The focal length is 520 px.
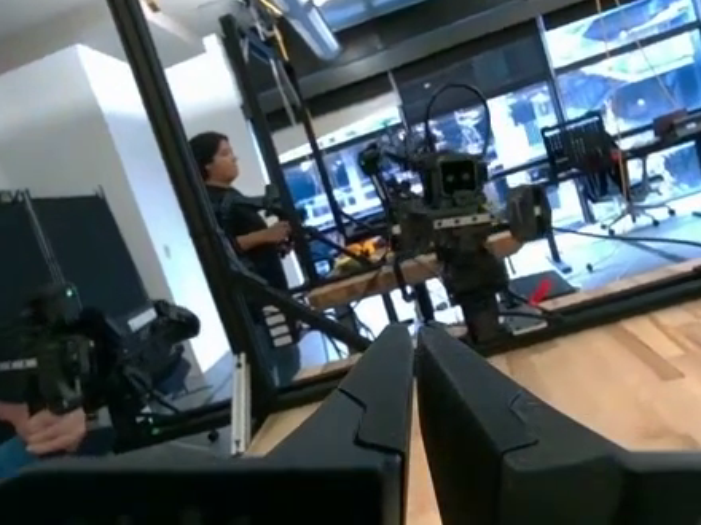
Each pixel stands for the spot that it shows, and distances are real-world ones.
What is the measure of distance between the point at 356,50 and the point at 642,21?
2.46 metres

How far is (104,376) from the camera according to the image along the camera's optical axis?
869 millimetres

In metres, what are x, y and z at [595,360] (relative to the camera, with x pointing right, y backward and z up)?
(0.306, -0.635, -0.123)

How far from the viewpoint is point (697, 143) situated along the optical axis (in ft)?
14.35

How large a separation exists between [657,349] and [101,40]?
4.34 m

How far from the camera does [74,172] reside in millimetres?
4002

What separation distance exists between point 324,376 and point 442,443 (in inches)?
31.30

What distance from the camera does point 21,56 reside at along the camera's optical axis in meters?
3.93

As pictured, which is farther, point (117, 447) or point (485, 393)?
point (117, 447)

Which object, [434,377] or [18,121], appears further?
[18,121]

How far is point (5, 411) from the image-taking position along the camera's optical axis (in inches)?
23.21

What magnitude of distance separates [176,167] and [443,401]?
77.0 cm

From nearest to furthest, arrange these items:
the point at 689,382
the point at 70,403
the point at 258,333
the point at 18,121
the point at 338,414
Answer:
the point at 338,414, the point at 689,382, the point at 70,403, the point at 258,333, the point at 18,121

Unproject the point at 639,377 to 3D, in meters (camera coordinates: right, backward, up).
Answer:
(0.320, -0.557, -0.128)

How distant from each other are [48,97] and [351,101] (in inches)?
91.85

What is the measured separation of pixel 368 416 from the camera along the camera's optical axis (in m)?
0.07

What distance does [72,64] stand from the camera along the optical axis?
3924mm

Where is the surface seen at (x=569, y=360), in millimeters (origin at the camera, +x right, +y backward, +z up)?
(284, -659, -127)

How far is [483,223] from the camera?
1.932 feet

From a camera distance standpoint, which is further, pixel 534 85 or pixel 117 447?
pixel 534 85

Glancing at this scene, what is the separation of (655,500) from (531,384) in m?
0.64

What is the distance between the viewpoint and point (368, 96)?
179.29 inches

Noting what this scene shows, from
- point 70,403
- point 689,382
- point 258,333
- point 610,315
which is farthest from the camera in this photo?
point 258,333
